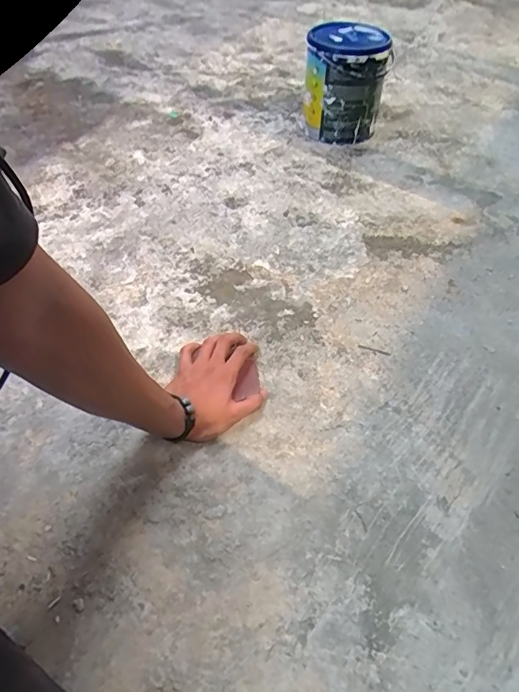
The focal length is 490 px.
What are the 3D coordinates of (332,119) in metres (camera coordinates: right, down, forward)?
(0.159, -0.492, 1.055)

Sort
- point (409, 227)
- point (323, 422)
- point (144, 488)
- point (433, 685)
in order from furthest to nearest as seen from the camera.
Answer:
point (409, 227) > point (323, 422) > point (144, 488) > point (433, 685)

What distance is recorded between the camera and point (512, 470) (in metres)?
0.597

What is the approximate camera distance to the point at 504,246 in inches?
35.13

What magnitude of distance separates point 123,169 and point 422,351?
712mm

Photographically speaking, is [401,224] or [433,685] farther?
[401,224]

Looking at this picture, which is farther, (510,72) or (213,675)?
(510,72)

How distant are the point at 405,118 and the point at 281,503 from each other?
99.9 centimetres

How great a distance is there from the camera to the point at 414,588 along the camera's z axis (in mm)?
509

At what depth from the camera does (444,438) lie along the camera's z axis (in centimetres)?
62.9

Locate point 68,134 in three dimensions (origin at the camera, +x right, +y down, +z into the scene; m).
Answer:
(-0.438, -0.486, 1.114)

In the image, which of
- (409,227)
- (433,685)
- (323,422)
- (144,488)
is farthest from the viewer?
(409,227)

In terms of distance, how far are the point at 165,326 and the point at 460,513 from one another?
1.550 ft

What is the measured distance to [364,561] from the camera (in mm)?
524

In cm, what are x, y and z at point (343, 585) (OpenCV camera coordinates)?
(8.8, 25.1, 50.7)

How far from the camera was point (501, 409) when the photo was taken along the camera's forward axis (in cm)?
65.6

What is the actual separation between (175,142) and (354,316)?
62.5 centimetres

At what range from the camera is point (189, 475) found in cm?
58.6

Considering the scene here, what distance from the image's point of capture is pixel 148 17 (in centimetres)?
158.7

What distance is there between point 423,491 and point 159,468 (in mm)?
318

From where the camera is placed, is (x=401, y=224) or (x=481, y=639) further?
(x=401, y=224)

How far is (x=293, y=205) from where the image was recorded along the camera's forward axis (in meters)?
0.948

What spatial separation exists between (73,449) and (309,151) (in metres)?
0.808
